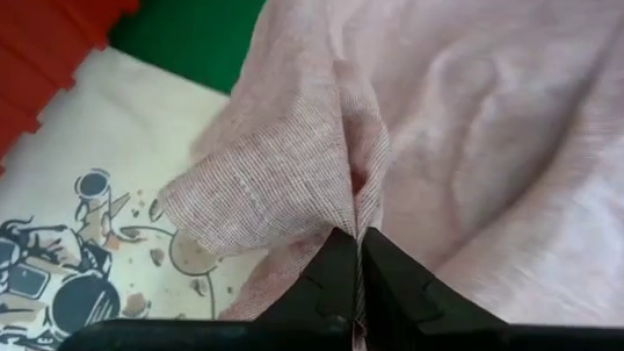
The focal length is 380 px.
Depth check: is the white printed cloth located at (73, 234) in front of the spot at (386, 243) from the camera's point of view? nope
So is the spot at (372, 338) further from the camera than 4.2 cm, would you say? yep
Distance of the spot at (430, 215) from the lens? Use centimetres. Estimated at 22.9 cm.
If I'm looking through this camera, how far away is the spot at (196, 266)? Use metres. Its depth is about 0.219 m.
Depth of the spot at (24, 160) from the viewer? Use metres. Somewhere near 0.227 m.
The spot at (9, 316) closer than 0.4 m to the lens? yep
